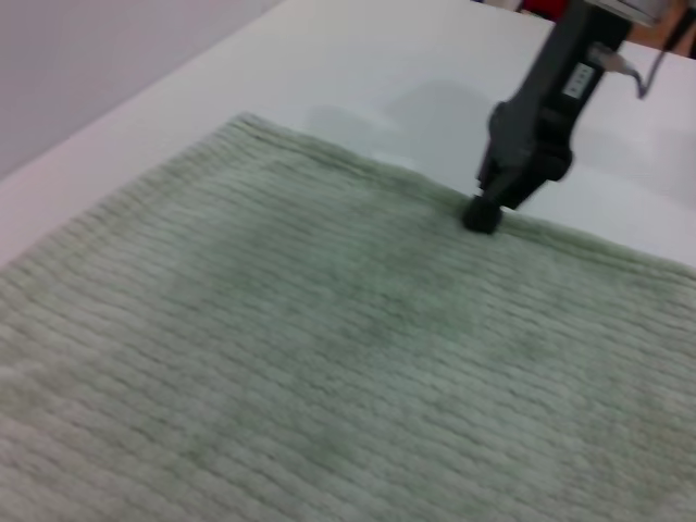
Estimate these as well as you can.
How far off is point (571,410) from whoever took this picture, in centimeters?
31.7 cm
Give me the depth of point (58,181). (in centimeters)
41.2 cm
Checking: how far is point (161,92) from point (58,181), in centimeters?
12.8 cm
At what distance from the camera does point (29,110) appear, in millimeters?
410 mm
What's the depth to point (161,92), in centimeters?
50.6 cm
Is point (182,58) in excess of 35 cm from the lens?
yep
